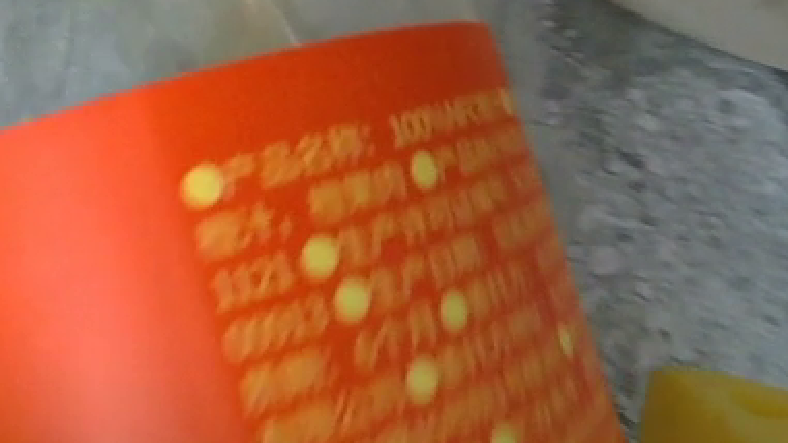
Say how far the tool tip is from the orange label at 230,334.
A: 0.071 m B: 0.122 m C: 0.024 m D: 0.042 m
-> D
